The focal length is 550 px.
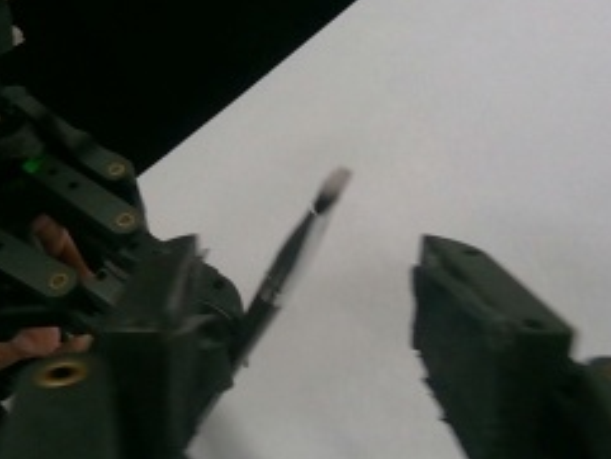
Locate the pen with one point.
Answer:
(292, 249)

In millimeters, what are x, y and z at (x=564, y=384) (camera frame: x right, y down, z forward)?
(33, 20, 74)

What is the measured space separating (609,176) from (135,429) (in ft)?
0.818

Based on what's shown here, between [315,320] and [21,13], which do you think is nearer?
[315,320]

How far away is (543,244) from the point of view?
250 mm

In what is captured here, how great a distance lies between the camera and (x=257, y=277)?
32.5 cm

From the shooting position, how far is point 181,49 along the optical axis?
3.446 feet

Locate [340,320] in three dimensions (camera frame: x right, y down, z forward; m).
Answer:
(0.017, 0.046, 0.275)

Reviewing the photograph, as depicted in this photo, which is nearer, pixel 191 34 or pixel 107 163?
pixel 107 163

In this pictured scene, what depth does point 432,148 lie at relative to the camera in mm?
331

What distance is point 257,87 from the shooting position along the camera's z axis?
19.65 inches

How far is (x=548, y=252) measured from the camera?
246mm

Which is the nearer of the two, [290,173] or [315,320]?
[315,320]

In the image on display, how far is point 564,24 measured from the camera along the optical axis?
1.157 ft

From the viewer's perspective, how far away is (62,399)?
63mm

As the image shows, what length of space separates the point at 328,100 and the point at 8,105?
291 millimetres

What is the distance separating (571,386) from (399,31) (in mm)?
413

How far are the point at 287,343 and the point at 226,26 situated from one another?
36.38 inches
